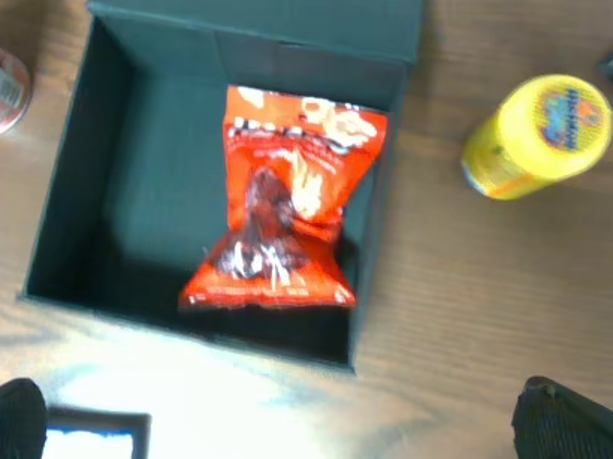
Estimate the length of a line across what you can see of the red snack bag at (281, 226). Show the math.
Real size ≈ 14.2 cm
Edge pixels: (267, 305), (304, 99)
Size in the image = √((304 − 267)² + (305 − 99)²) = 209 px
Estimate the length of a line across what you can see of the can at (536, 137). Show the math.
Real size ≈ 5.5 cm
Edge pixels: (517, 88), (554, 181)
Size in the image = √((554 − 517)² + (181 − 88)²) = 100 px
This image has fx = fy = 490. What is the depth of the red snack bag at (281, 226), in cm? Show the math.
Distance from the camera = focal length × real size ÷ size in the image = 490 × 14.2 ÷ 209 = 33.3 cm
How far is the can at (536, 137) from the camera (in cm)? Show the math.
Distance from the camera = focal length × real size ÷ size in the image = 490 × 5.5 ÷ 100 = 26.9 cm
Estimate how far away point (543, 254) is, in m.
0.34
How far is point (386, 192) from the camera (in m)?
0.35
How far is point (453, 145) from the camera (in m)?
0.35
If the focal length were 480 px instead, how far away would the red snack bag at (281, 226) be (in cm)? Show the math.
Distance from the camera = focal length × real size ÷ size in the image = 480 × 14.2 ÷ 209 = 32.6 cm
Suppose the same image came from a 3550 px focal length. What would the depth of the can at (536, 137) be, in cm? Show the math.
Distance from the camera = focal length × real size ÷ size in the image = 3550 × 5.5 ÷ 100 = 195.2 cm
